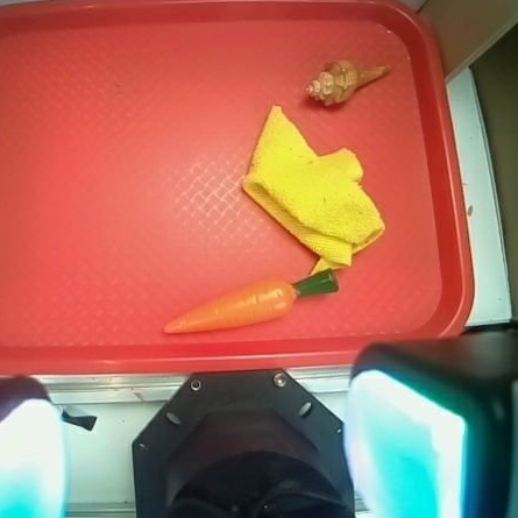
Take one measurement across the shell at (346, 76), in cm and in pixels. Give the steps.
Real size ≈ 2.7 cm
Opposite edges: (336, 61), (355, 91)
Size in the image = √((355 − 336)² + (91 − 61)²) = 36 px
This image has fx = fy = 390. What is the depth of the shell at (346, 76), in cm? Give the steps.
Depth = focal length × real size / size in the image = 390 × 2.7 / 36 = 29.2 cm
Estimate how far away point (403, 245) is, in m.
0.302
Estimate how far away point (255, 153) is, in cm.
29.2
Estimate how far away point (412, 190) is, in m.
0.308
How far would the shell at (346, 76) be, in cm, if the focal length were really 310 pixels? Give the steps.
Depth = focal length × real size / size in the image = 310 × 2.7 / 36 = 23.2 cm
